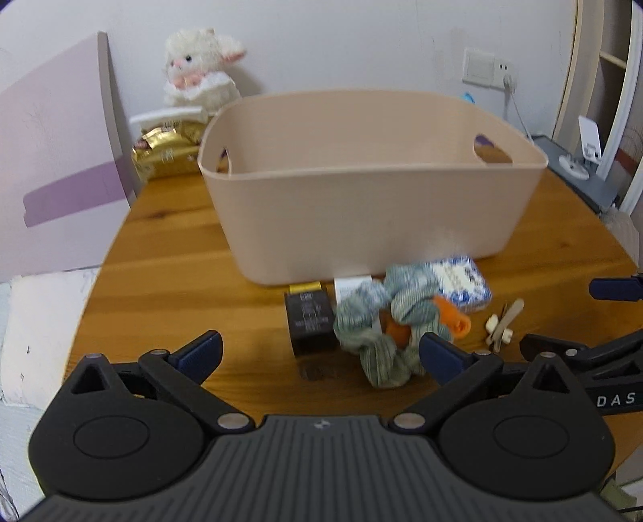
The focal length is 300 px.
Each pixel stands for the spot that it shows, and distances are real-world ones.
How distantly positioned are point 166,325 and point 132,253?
123 mm

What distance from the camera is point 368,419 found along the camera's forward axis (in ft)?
0.198

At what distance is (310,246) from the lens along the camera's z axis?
211 mm

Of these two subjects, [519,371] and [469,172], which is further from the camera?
[469,172]

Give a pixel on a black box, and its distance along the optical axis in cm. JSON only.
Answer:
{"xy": [312, 321], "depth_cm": 19.7}

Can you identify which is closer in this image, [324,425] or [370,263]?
[324,425]

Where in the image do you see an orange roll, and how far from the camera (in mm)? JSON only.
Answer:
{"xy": [454, 319], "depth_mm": 192}

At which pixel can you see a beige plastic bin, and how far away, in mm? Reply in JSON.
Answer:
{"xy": [370, 185], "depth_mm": 174}

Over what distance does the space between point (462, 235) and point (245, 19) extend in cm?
54.9

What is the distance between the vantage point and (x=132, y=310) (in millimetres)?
240

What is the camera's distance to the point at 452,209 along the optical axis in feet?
0.657

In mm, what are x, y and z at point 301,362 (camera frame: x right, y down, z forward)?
(-16, 73, 209)

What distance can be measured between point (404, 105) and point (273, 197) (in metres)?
0.251

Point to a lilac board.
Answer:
[56, 161]

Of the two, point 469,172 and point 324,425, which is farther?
point 469,172

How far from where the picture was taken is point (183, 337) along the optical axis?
0.731ft

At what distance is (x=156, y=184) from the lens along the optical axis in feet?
1.308

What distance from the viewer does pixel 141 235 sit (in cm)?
31.6

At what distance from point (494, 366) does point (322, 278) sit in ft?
0.562

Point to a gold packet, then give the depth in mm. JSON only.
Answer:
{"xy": [167, 155], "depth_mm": 380}

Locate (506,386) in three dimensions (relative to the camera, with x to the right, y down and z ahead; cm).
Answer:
(6.0, 4.1, 7.9)

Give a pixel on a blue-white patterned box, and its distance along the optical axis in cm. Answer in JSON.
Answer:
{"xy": [462, 283], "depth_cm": 22.8}

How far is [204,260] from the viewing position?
0.283m
